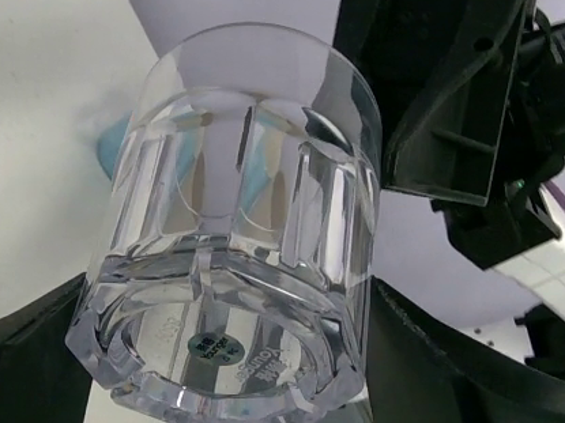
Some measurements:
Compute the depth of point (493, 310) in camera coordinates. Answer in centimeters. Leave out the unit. 86.7
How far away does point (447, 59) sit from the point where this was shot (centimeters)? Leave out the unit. 21.0
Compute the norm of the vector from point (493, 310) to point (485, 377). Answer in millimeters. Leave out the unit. 854
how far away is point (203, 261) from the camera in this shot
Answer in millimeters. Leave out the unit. 97
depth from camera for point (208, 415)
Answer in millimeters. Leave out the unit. 117
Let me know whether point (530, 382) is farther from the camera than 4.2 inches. no
